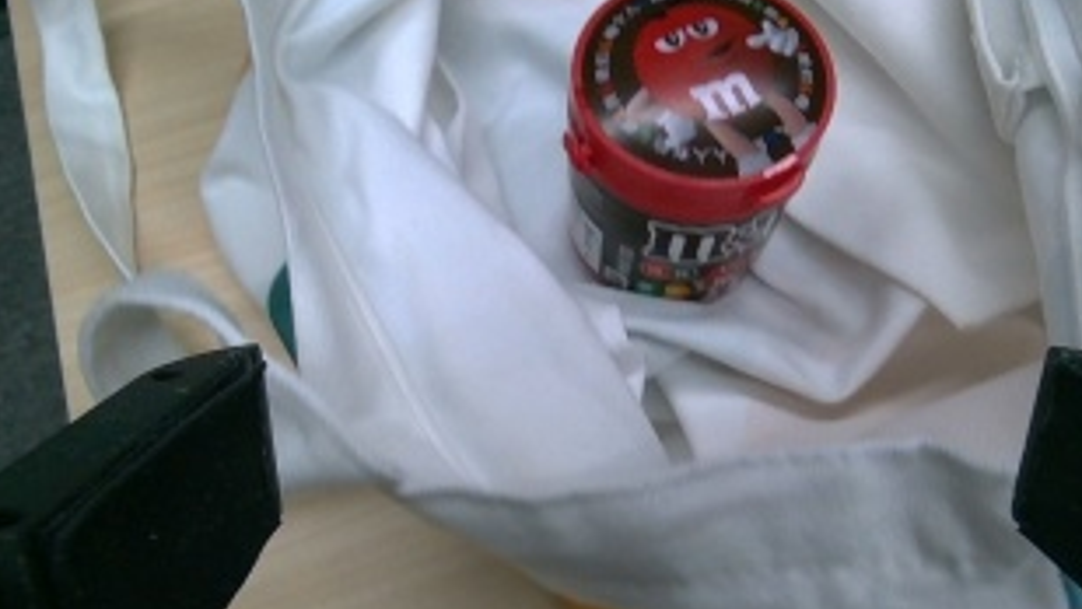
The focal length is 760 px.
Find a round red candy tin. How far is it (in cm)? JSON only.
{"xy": [702, 68], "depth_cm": 18.1}
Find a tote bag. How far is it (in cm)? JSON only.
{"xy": [463, 369], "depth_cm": 17.9}
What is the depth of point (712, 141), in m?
0.176
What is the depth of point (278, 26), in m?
0.207
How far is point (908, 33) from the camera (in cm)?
24.0
